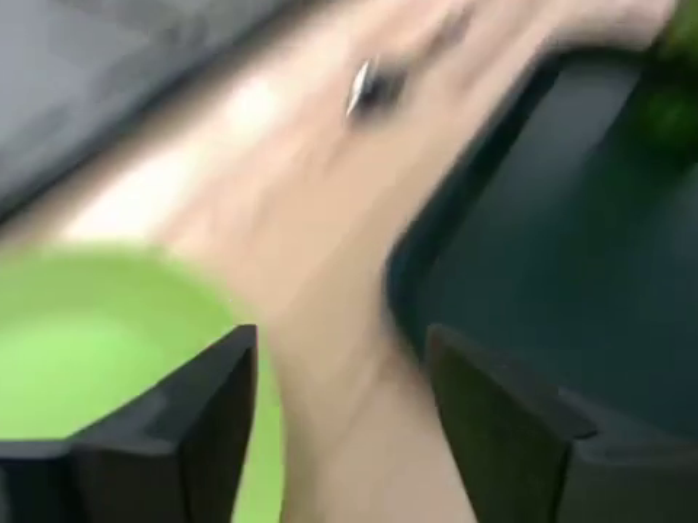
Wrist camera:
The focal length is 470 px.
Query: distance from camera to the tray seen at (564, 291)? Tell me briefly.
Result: It's 26.9 cm away.
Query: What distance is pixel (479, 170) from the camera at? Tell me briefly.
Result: Around 31.0 cm.
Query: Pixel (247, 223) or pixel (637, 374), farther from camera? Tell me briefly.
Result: Pixel (247, 223), it's more distant.
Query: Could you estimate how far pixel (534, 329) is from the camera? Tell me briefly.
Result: It's roughly 25.6 cm from the lens.
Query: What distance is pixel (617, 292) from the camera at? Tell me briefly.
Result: That's 27.0 cm.
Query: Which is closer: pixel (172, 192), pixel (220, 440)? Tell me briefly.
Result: Pixel (220, 440), I think.
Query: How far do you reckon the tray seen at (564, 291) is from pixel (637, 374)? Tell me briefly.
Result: Approximately 5.2 cm.
